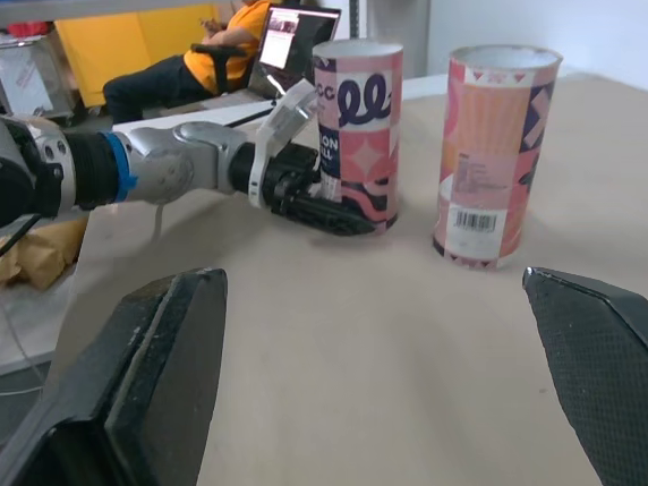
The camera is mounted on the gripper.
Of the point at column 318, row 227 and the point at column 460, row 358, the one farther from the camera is the point at column 318, row 227.
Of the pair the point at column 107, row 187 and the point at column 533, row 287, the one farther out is the point at column 107, row 187.
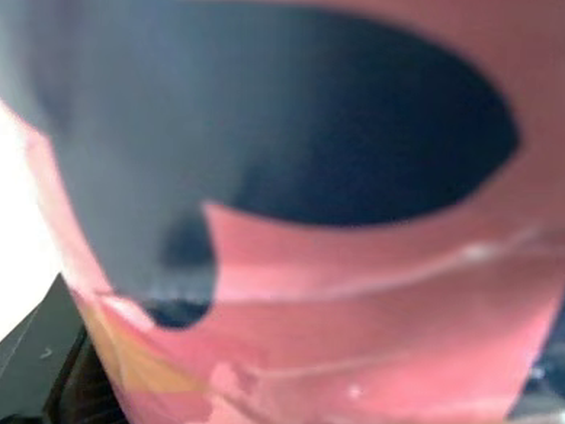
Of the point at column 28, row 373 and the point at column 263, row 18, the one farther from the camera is the point at column 28, row 373.
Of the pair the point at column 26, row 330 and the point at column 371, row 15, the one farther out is the point at column 26, row 330.
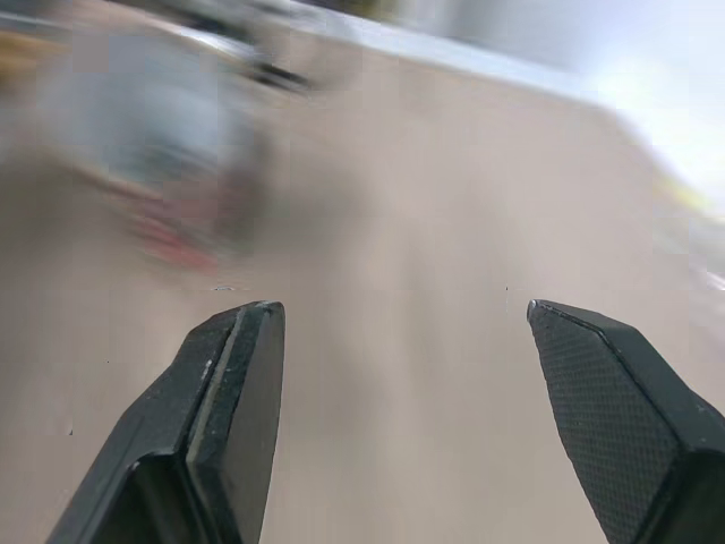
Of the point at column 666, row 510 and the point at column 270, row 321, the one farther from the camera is the point at column 270, row 321.
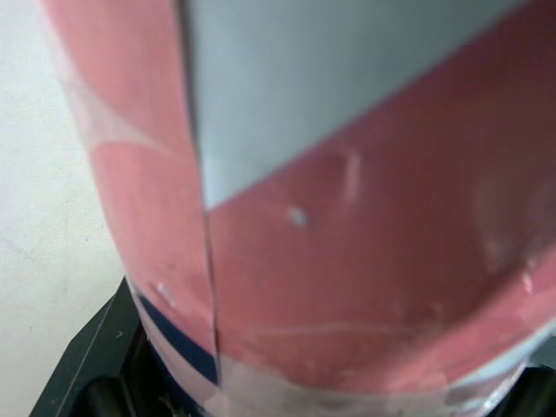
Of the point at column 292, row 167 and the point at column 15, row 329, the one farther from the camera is the point at column 15, row 329.
